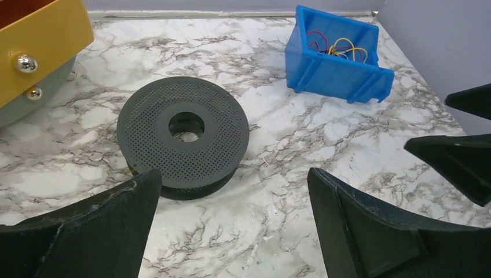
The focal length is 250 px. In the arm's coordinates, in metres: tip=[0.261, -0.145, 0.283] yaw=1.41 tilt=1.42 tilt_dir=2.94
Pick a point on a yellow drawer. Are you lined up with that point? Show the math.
Yellow drawer: pixel (50, 35)
Going straight down, the gripper lands at: (198, 245)
Gap right in the picture ≈ -0.218 m
Gap up in the picture ≈ 0.219 m
Picture right, in the arm's axes = (cos(yaw), sin(yaw)) = (cos(1.41), sin(1.41)) = (0.160, 0.987)
Picture up, in the arm's axes = (-sin(yaw), cos(yaw)) = (-0.987, 0.160)
Move = gap right * picture right + gap up * picture up = -0.218 * (0.160, 0.987) + 0.219 * (-0.987, 0.160) = (-0.251, -0.180) m
Target = tip + move = (0.261, -0.145) + (-0.251, -0.180) = (0.010, -0.325) m
Length of the move = sqrt((-0.251)^2 + (-0.180)^2) = 0.309 m
Lined up (within 0.02 m)? 0.309 >= 0.02, so no
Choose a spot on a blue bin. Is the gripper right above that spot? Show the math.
Blue bin: pixel (324, 75)
Going straight down, the gripper lands at: (198, 245)
Gap right in the picture ≈ 0.226 m
Gap up in the picture ≈ 0.330 m
Picture right, in the arm's axes = (cos(yaw), sin(yaw)) = (cos(1.41), sin(1.41)) = (0.160, 0.987)
Picture up, in the arm's axes = (-sin(yaw), cos(yaw)) = (-0.987, 0.160)
Move = gap right * picture right + gap up * picture up = 0.226 * (0.160, 0.987) + 0.330 * (-0.987, 0.160) = (-0.290, 0.276) m
Target = tip + move = (0.261, -0.145) + (-0.290, 0.276) = (-0.029, 0.131) m
Length of the move = sqrt((-0.290)^2 + 0.276^2) = 0.400 m
Lined up (within 0.02 m)? 0.400 >= 0.02, so no
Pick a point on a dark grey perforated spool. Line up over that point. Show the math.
Dark grey perforated spool: pixel (181, 104)
Going straight down, the gripper lands at: (198, 245)
Gap right in the picture ≈ -0.051 m
Gap up in the picture ≈ 0.200 m
Picture right, in the arm's axes = (cos(yaw), sin(yaw)) = (cos(1.41), sin(1.41)) = (0.160, 0.987)
Picture up, in the arm's axes = (-sin(yaw), cos(yaw)) = (-0.987, 0.160)
Move = gap right * picture right + gap up * picture up = -0.051 * (0.160, 0.987) + 0.200 * (-0.987, 0.160) = (-0.206, -0.018) m
Target = tip + move = (0.261, -0.145) + (-0.206, -0.018) = (0.055, -0.163) m
Length of the move = sqrt((-0.206)^2 + (-0.018)^2) = 0.207 m
Lined up before moving (within 0.02 m)? 0.207 >= 0.02, so no
